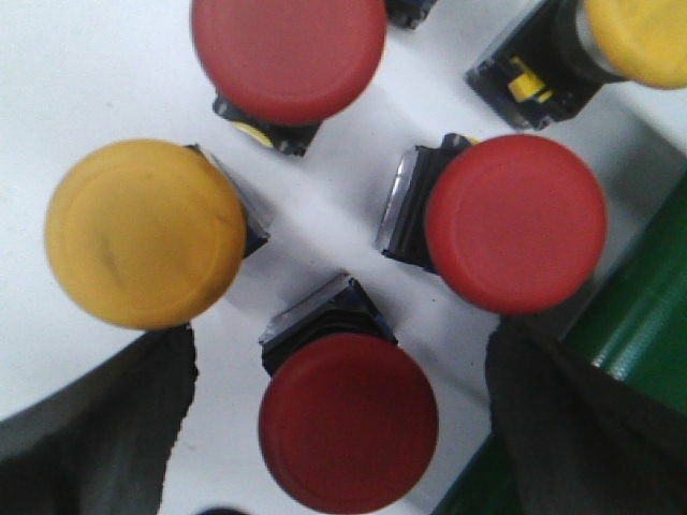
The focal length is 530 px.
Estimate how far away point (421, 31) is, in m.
0.179
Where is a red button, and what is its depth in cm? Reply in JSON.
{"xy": [349, 424], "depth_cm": 10.9}
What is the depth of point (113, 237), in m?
0.103
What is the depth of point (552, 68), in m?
0.142
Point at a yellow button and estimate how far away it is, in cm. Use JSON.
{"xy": [146, 225], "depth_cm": 10.3}
